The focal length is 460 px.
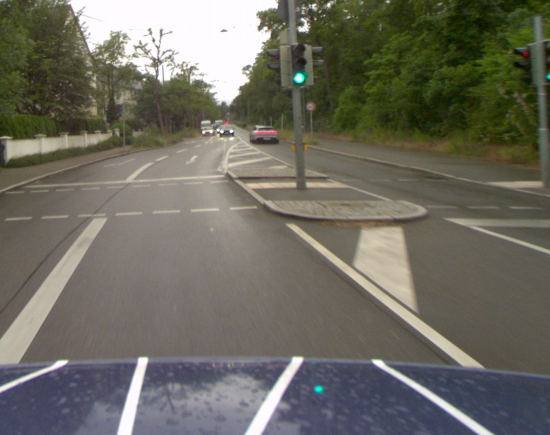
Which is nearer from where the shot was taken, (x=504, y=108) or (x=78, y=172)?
(x=78, y=172)

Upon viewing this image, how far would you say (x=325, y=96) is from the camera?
190 feet

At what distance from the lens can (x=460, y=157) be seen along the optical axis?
2158 centimetres

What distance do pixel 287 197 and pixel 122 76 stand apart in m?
47.7

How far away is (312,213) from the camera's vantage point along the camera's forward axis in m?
8.46

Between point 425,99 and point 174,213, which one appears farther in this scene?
point 425,99

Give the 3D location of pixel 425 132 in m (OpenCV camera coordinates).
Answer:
(8.42, -5.28, 30.44)

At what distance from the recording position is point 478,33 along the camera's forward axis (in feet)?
78.6

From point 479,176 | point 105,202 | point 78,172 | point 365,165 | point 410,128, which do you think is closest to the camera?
point 105,202

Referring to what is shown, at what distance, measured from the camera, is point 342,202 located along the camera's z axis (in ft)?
33.1

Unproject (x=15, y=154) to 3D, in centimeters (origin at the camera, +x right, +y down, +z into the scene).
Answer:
(-1171, -259, 1852)

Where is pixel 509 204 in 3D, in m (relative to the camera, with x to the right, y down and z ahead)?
(4.34, -0.39, 10.83)

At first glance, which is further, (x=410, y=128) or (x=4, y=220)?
(x=410, y=128)

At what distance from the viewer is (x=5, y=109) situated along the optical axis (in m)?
14.9

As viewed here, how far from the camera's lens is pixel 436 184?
1369 centimetres

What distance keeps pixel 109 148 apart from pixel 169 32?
1603 centimetres

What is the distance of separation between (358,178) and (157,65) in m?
34.6

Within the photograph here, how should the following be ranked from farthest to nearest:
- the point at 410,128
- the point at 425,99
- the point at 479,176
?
the point at 410,128
the point at 425,99
the point at 479,176

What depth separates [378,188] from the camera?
1252cm

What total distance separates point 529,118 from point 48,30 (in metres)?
23.7

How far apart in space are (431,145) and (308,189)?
1474 cm

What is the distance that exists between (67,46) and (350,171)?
1847cm

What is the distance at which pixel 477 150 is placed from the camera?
71.7 ft
